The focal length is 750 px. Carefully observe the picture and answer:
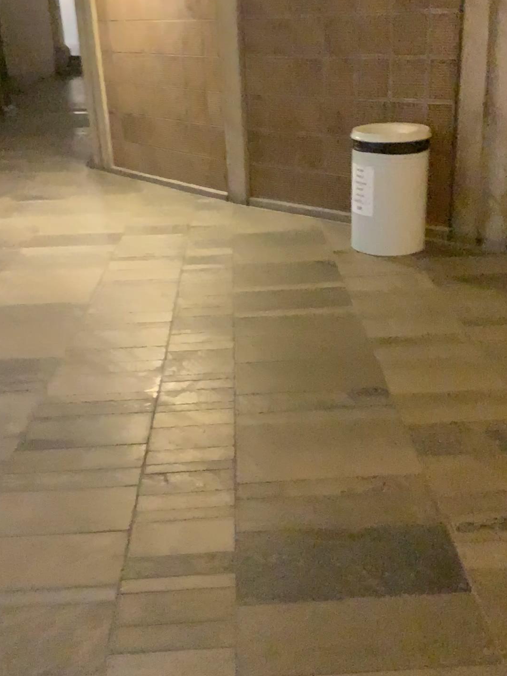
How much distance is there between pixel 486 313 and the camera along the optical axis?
357 cm

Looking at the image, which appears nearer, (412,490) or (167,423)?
(412,490)

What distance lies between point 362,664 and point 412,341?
1.78 metres

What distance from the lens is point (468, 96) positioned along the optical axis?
4.26 meters

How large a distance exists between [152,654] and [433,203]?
3568 millimetres

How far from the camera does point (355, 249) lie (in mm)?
4502

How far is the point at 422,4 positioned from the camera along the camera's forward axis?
14.0ft

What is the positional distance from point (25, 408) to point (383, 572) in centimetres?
154

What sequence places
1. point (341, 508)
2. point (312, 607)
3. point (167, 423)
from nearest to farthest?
point (312, 607) < point (341, 508) < point (167, 423)

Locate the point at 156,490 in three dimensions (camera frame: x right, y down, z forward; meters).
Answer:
(-0.30, 0.48, 2.39)

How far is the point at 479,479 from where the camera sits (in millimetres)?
2368

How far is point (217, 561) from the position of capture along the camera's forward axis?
2087 mm

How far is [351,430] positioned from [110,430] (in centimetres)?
86

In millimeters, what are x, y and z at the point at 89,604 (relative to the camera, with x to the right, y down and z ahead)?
(-414, 671, 1959)

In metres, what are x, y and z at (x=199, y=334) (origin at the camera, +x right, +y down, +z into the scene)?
(-0.25, -0.02, 3.48)

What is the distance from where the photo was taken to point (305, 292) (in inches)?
154

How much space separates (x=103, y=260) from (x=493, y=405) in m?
2.60

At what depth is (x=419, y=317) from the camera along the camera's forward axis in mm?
3570

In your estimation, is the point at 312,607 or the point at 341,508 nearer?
the point at 312,607

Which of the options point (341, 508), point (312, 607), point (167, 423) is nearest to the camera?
point (312, 607)

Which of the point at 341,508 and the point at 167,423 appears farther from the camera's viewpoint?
the point at 167,423

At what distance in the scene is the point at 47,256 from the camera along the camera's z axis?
15.1ft

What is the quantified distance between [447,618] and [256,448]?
3.00 ft
